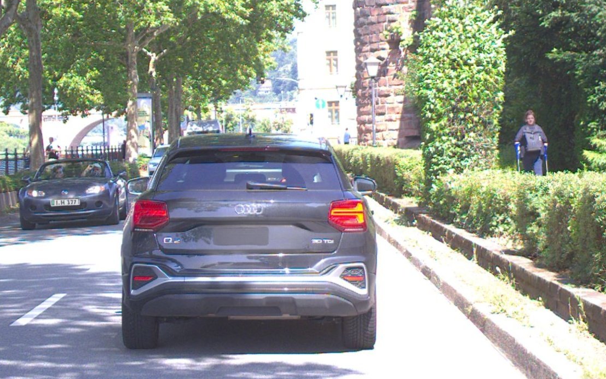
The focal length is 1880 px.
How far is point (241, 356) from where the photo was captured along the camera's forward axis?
42.2 feet

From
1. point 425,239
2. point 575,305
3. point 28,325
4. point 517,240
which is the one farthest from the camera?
point 425,239

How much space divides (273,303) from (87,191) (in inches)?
833

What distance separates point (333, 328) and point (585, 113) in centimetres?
2640

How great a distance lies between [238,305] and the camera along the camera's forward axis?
40.3 feet

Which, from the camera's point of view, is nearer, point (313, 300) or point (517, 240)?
point (313, 300)

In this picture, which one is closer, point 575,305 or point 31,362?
point 31,362

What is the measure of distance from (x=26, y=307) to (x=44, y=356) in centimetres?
400

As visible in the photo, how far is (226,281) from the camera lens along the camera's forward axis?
1231 cm

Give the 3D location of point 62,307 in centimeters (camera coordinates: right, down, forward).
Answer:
(-213, 103, 1658)

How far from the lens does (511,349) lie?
13.2m

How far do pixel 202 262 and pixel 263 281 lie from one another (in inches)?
17.0

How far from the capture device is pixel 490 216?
21.6 meters

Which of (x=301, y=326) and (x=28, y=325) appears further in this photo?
(x=28, y=325)

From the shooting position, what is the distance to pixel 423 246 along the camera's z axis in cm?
2299

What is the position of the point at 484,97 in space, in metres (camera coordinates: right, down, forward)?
(2.56, -1.29, 26.54)

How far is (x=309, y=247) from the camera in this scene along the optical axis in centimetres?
1235

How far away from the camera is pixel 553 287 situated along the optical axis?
14826mm

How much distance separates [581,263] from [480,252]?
16.8ft

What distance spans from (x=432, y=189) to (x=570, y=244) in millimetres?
15993

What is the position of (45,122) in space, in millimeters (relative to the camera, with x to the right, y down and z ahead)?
(-8846, -2282, 64468)

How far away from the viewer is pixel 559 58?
3796 cm

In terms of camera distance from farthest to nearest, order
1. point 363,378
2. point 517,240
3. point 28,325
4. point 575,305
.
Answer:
point 517,240, point 28,325, point 575,305, point 363,378
